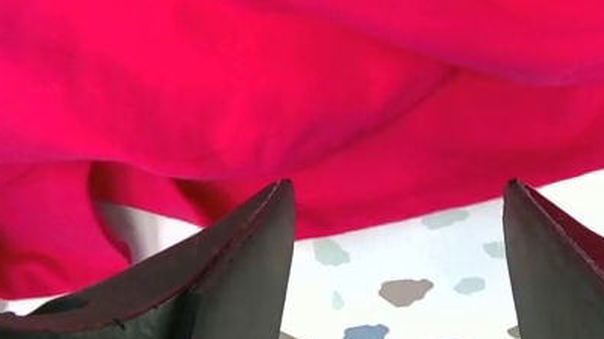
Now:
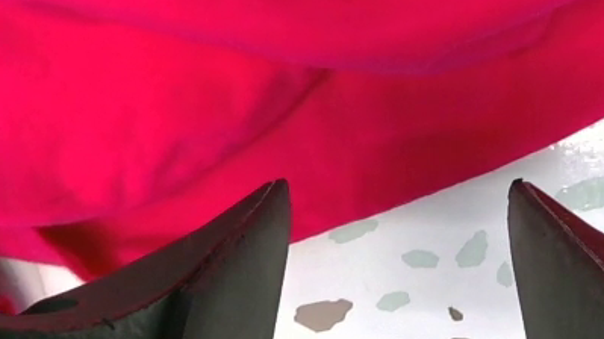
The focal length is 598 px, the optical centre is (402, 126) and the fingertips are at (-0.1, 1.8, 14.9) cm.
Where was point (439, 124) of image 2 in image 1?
[538, 132]
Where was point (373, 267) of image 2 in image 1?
[457, 252]
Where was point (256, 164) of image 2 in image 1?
[379, 149]
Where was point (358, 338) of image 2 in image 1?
[432, 316]
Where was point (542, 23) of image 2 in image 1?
out of view
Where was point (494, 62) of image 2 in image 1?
[593, 86]
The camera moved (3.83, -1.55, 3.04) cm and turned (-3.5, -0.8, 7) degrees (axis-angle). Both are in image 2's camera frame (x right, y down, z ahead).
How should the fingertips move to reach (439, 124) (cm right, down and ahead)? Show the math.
Match in image 1: (538, 132)
Lens distortion: small
Without the rotation = (538, 132) rotated by (3.5, 0.8, -7) degrees = (545, 78)
Shift in x = 545 - 439 = 106 px
Pixels from centre = 545 - 402 = 143 px
Depth = (focal length * move right - pixels from centre * move ahead) / shift = (598 * 3.83 - 143 * 3.04) / 106 = (2290.34 - 434.72) / 106 = 1855.62 / 106 = 17.5 cm
Right of the camera = (x - centre x) * depth / focal length = (439 - 402) * 17.5 / 598 = 1.1 cm
Down from the camera = (y - centre y) * depth / focal length = (124 - 126) * 17.5 / 598 = -0.1 cm
Offset = (right, down, depth) - fingertips = (1.1, -0.1, 17.5) - (-0.1, 1.8, 14.9) = (1.2, -1.9, 2.6) cm
Between the fingers? no
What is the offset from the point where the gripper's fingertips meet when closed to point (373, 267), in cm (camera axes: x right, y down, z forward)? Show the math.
Match in image 1: (457, 252)
Lens distortion: small
Without the rotation = (457, 252) rotated by (3.5, 0.8, -7) degrees = (477, 206)
Shift in x = 477 - 373 = 104 px
Pixels from centre = 477 - 402 = 75 px
Depth = (focal length * move right - pixels from centre * move ahead) / shift = (598 * 3.83 - 75 * 3.04) / 104 = (2290.34 - 228) / 104 = 2062.34 / 104 = 19.8 cm
Right of the camera = (x - centre x) * depth / focal length = (373 - 402) * 19.8 / 598 = -1.0 cm
Down from the camera = (y - centre y) * depth / focal length = (267 - 126) * 19.8 / 598 = 4.7 cm
Offset = (right, down, depth) - fingertips = (-1.0, 4.7, 19.8) - (-0.1, 1.8, 14.9) = (-0.9, 2.9, 4.9) cm
Between the fingers? no
